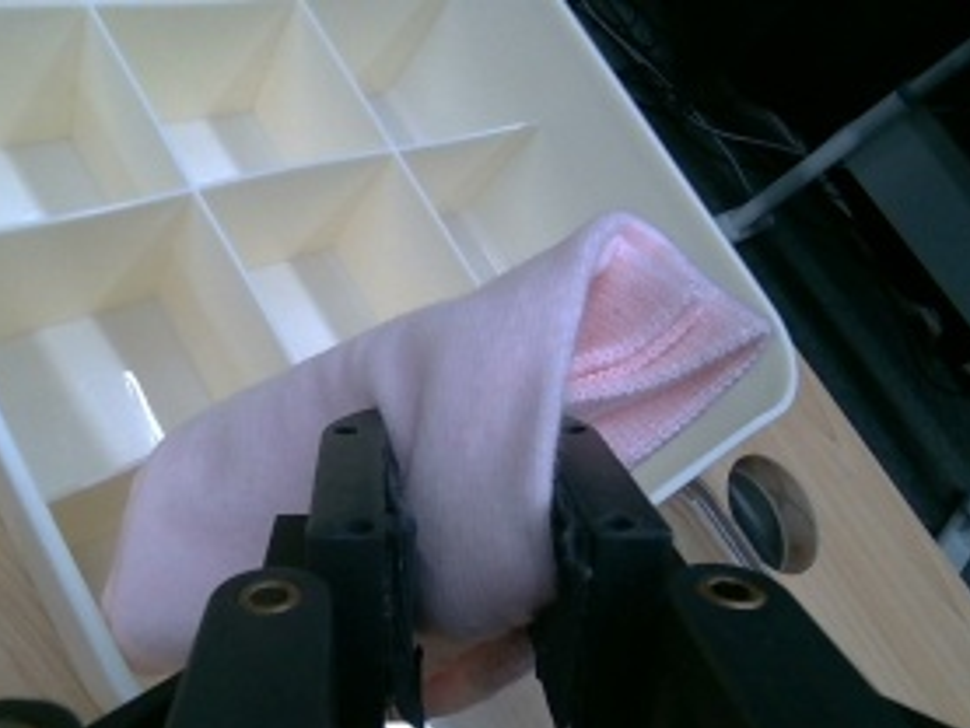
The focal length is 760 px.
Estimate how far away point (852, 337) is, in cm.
166.1
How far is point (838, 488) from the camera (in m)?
0.327
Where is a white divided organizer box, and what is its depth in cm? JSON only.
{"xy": [173, 183], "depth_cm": 18.4}
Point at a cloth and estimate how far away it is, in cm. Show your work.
Position in the image: (604, 337)
Edge pixels: (369, 334), (527, 658)
Size in the image = √((527 − 369)² + (658 − 334)²) = 360 px
Physical size ≈ 4.9 cm
Depth = focal length × physical size / size in the image = 760 × 4.9 / 360 = 10.3 cm
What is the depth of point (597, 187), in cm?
23.7
